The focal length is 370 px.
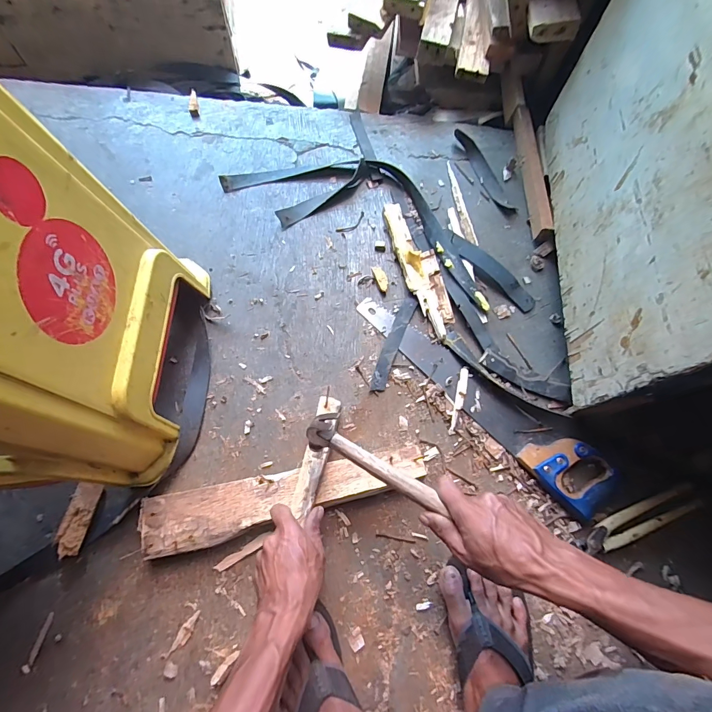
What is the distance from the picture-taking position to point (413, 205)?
28.25 inches

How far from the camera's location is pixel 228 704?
318mm

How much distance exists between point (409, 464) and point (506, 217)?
1.653 ft

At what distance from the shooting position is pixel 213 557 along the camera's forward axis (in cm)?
53.0

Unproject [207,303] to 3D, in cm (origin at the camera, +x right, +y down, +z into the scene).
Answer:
(-25.5, -9.1, 64.5)

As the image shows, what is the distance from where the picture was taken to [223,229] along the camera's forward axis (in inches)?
27.49

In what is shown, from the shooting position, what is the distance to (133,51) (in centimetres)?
88.6

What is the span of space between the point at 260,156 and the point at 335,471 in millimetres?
620

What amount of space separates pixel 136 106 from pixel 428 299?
715mm

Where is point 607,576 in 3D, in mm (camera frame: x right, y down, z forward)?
(226, 198, 336)

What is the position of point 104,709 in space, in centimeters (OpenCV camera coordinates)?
(-31.9, 44.8, 47.5)

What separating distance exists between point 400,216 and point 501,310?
0.254 meters

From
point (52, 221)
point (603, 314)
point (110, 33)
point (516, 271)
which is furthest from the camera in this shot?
point (110, 33)

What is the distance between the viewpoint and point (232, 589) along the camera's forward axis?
0.522 m

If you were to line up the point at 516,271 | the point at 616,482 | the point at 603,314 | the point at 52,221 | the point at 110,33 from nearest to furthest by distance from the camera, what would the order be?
1. the point at 52,221
2. the point at 603,314
3. the point at 616,482
4. the point at 516,271
5. the point at 110,33

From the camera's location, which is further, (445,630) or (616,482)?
(616,482)

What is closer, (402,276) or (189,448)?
(189,448)

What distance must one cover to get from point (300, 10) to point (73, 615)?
140.1cm

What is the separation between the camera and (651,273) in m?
0.438

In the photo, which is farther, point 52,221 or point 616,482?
point 616,482

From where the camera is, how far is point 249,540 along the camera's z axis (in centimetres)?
54.3

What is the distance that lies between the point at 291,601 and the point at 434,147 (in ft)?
2.664

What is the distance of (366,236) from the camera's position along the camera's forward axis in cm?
70.4
